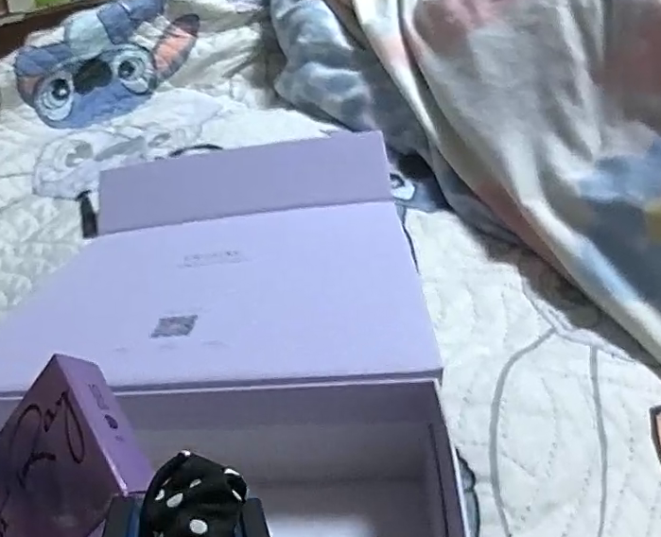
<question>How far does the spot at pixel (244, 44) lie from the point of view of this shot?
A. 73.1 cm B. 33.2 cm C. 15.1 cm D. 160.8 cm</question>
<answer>A</answer>
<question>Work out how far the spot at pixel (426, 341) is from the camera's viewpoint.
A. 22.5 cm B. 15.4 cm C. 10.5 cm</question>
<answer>A</answer>
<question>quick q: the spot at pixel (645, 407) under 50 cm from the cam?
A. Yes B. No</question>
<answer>A</answer>
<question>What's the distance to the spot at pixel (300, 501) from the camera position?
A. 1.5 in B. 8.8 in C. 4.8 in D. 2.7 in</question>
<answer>B</answer>
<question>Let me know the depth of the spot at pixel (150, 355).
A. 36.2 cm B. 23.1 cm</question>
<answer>B</answer>
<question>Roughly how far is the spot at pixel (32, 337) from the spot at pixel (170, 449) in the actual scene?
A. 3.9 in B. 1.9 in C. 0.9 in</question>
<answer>A</answer>
